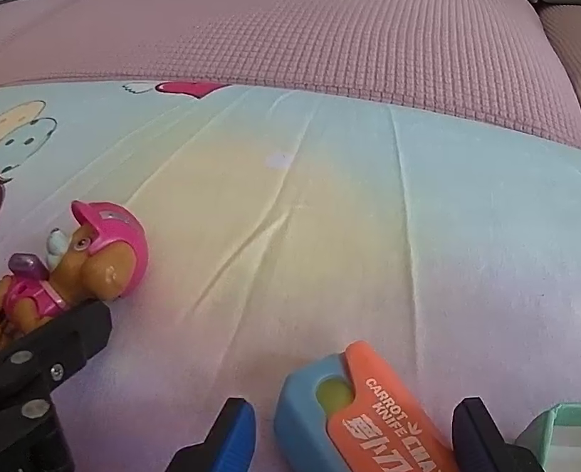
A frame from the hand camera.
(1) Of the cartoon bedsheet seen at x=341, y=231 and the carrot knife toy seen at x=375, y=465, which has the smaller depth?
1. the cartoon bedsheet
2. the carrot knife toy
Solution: 2. the carrot knife toy
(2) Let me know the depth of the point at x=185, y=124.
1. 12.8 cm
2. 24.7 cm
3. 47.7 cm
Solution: 2. 24.7 cm
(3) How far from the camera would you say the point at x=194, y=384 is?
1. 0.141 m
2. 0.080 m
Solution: 1. 0.141 m
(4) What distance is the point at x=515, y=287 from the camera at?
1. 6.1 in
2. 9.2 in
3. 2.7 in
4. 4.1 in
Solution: 1. 6.1 in
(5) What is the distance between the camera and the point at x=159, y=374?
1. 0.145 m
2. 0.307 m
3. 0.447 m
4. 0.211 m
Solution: 1. 0.145 m
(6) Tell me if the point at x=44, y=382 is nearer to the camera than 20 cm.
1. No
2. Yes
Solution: 2. Yes
